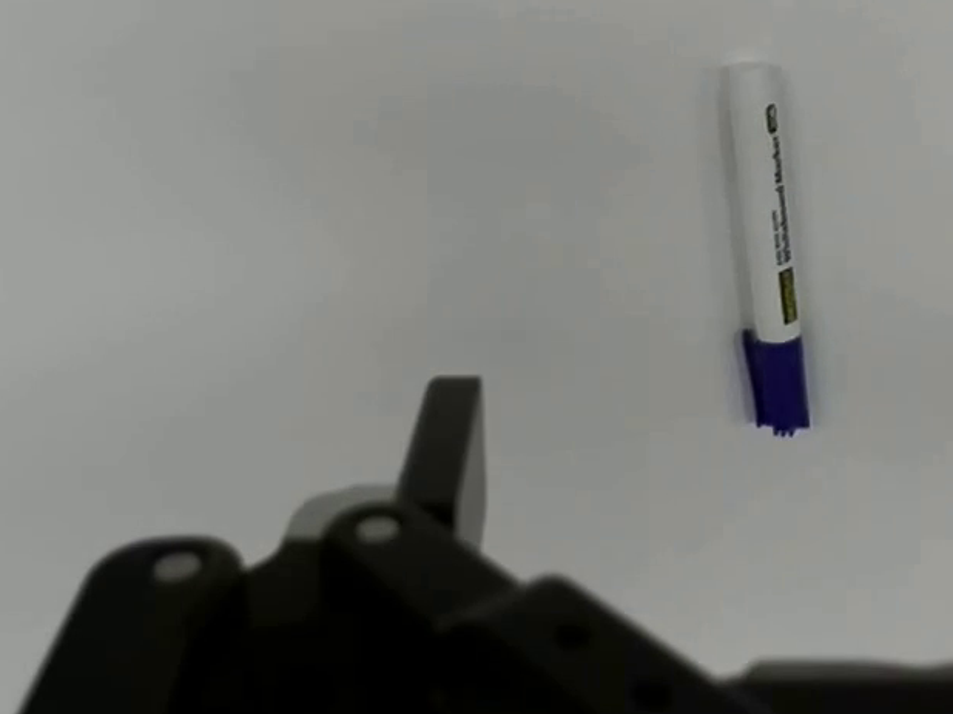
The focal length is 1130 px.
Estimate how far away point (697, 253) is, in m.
0.395
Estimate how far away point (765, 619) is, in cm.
45.2
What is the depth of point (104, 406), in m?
0.425
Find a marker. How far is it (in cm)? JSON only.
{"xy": [750, 82], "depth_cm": 36.5}
